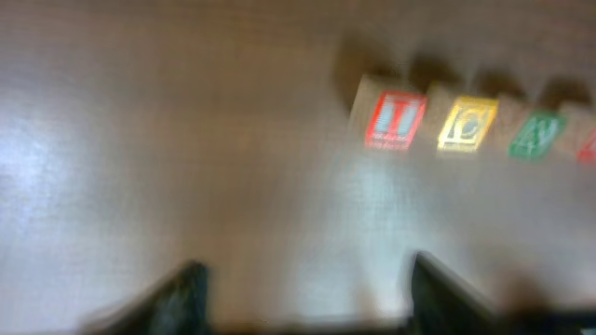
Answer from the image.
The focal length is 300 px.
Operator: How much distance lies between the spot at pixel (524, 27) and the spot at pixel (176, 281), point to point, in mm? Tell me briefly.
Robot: Somewhere around 229 mm.
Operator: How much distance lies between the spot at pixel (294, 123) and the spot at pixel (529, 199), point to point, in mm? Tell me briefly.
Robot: Somewhere around 231 mm.
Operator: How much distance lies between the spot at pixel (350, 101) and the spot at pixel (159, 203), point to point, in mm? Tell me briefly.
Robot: Somewhere around 149 mm.
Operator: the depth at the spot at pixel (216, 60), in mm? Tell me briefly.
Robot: Estimated at 166 mm.
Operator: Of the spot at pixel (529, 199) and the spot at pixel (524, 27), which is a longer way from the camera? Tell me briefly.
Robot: Farther: the spot at pixel (529, 199)
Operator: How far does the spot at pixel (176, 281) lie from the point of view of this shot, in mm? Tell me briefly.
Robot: I'd estimate 79 mm.
